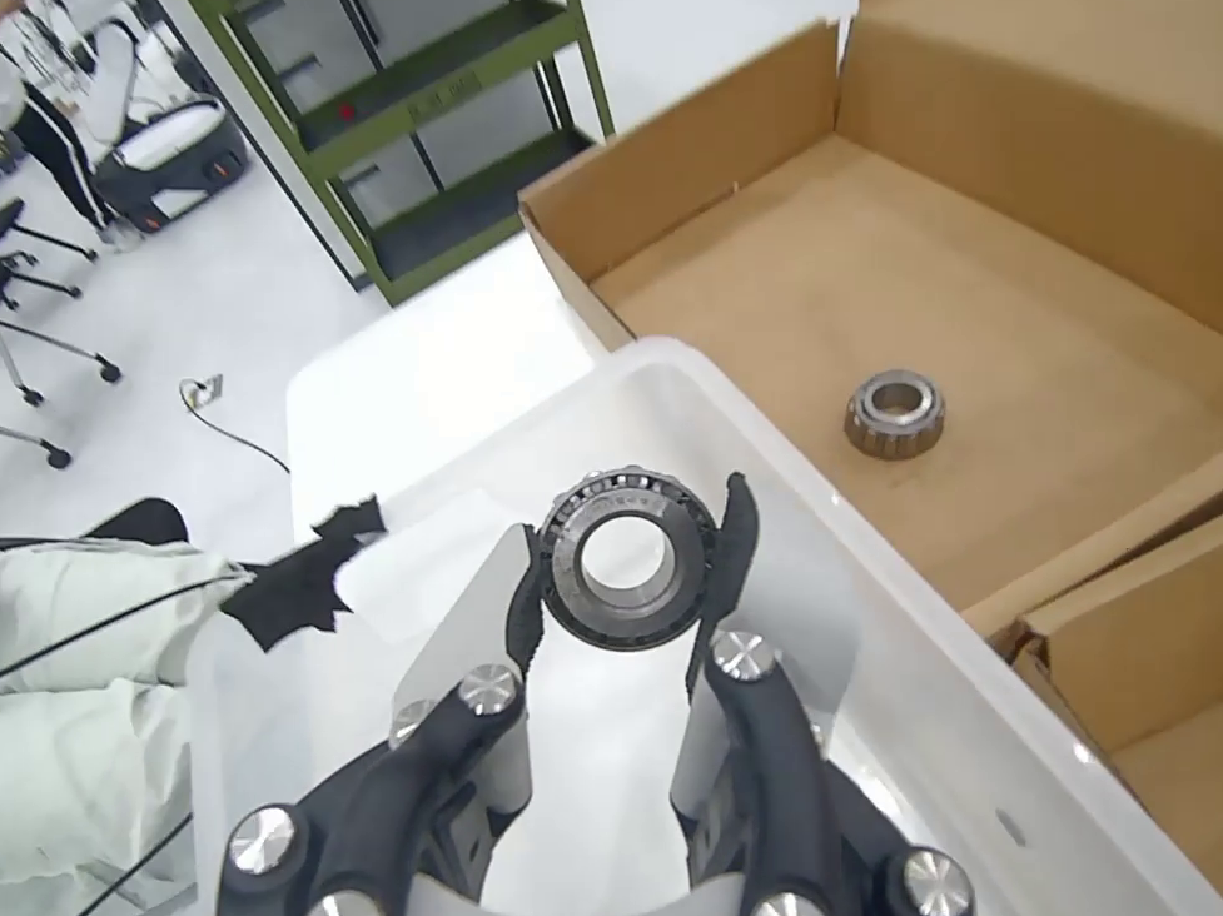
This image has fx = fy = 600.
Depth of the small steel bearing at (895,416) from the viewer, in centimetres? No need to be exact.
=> It's about 25 cm away.
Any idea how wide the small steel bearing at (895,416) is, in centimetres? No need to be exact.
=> roughly 4 cm
